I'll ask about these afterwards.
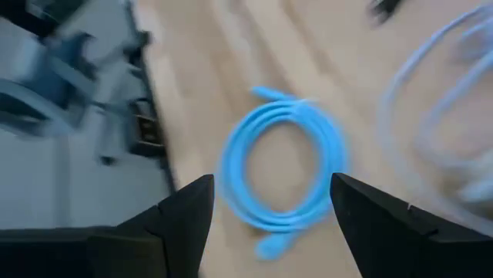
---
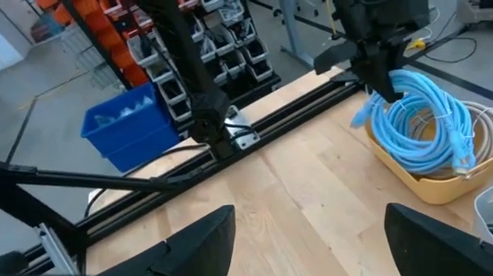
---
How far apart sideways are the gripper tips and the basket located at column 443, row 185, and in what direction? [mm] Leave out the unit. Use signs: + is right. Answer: +218
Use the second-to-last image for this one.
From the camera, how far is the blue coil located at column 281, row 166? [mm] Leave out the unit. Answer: 268
